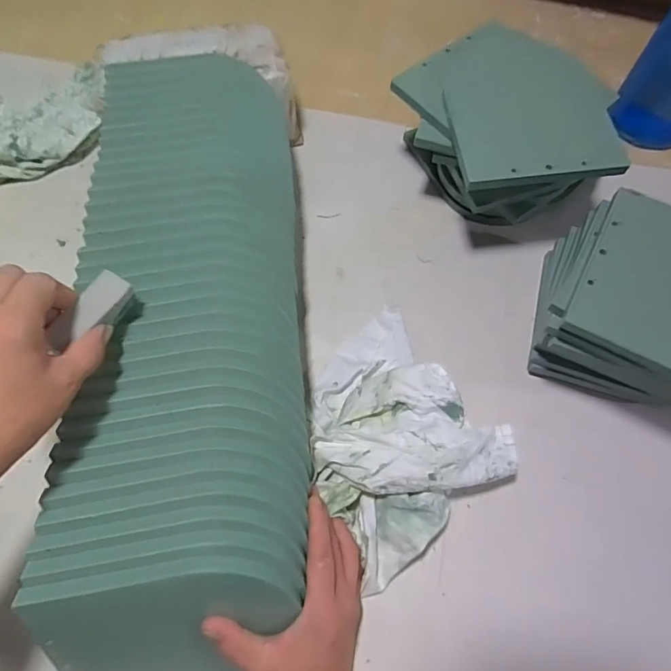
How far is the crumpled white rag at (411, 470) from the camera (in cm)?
42.7
